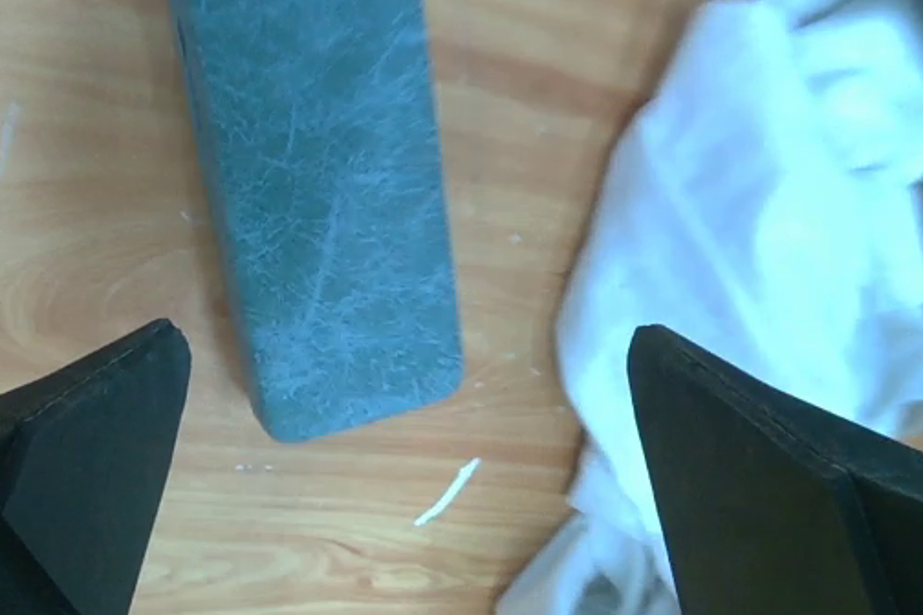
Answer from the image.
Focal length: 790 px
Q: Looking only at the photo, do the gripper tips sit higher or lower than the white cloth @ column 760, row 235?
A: Lower
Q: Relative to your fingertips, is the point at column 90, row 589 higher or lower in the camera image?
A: Lower
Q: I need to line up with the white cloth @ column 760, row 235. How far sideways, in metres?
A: Right 0.112 m
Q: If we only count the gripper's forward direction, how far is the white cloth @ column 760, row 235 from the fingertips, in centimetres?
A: 8.4 cm
